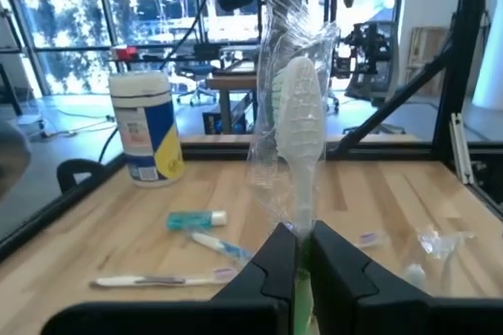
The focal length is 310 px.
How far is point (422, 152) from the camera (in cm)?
69.5
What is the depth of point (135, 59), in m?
3.778
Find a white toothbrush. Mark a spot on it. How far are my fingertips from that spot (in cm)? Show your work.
Where the fingertips would meet: at (303, 230), depth ≈ 11.0 cm
White toothbrush: at (298, 115), depth ≈ 9.7 cm
Ahead = object depth - fingertip depth = 9.7 - 11.0 = -1.3 cm
Right of the fingertips ≈ -0.3 cm
Down from the fingertips ≈ -3.8 cm
Straight-line distance = √(ahead² + right² + down²) = √((-1.3)² + (-0.3)² + (-3.8)²) = 4.0 cm
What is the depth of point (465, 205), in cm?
52.2
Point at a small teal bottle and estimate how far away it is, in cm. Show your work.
Position in the image: (202, 219)
Edge pixels: (167, 220), (226, 220)
Apparent span = 226 - 167 = 59 px
Actual span ≈ 9.1 cm
Distance from the camera = focal length · actual span / apparent span = 310 · 9.1 / 59 = 47.8 cm
